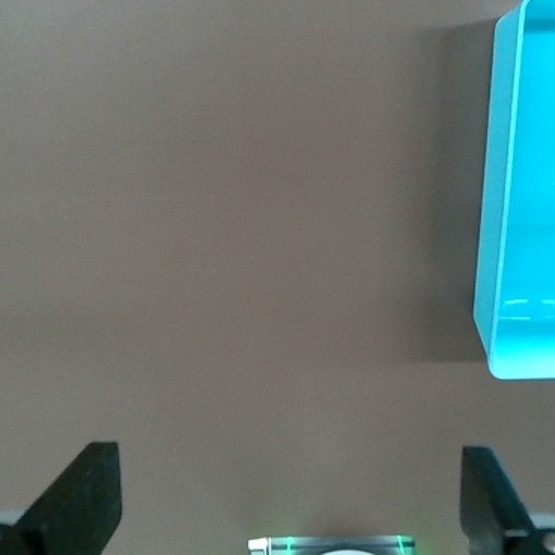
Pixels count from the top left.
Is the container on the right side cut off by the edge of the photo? Yes, it is.
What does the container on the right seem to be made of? It seems to be made of smooth plastic.
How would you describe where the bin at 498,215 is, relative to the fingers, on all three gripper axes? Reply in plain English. 5.9 inches to the right, 1.9 inches up and 12.7 inches forward to get there.
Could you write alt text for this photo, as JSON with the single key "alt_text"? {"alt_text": "A bright blue bin at the right edge of a plain brownish-grey surface, with two dark gripper fingers in the lower corners."}
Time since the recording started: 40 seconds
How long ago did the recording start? 40 seconds
